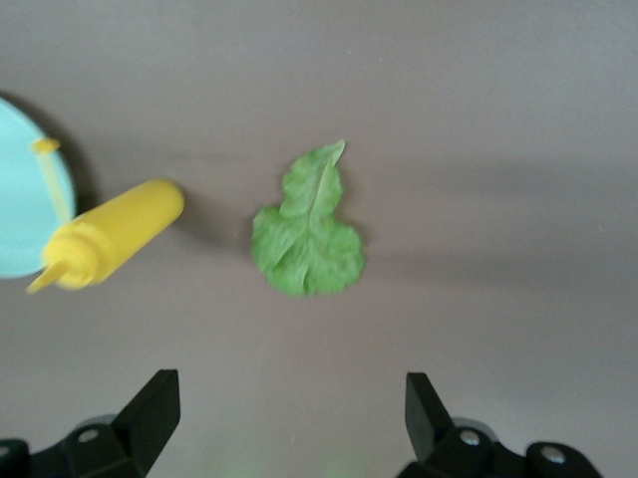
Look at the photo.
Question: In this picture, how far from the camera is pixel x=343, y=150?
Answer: About 371 mm from the camera.

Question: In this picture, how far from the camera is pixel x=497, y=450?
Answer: About 101 mm from the camera.

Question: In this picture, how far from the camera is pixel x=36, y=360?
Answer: About 499 mm from the camera.

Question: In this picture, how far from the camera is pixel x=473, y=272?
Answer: About 412 mm from the camera.

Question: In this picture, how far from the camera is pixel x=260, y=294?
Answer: About 439 mm from the camera.

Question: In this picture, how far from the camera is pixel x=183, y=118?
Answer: About 368 mm from the camera.

